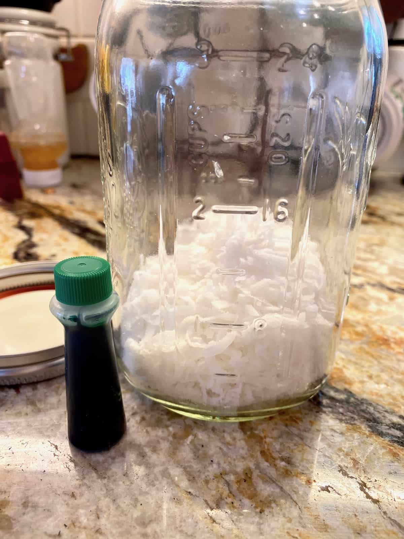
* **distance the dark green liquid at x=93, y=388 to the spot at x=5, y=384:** 0.058 m
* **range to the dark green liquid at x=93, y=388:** 0.227 m
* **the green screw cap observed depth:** 0.210 m
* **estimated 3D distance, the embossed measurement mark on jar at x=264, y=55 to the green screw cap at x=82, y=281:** 0.095 m
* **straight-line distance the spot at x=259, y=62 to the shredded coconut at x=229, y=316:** 0.088 m
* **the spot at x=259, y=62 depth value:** 0.218 m
